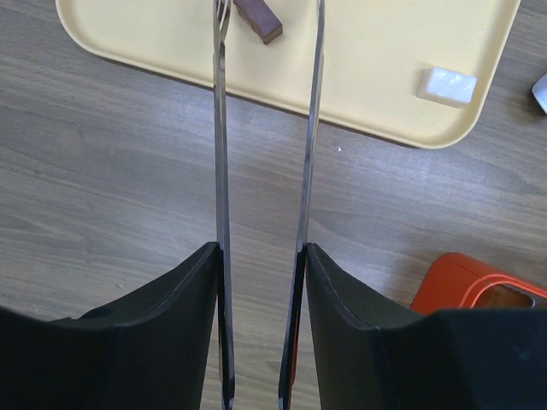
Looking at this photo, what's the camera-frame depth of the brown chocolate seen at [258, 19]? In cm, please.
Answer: 22.1
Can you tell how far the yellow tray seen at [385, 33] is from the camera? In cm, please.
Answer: 24.2
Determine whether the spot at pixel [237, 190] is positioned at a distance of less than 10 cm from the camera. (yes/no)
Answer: No
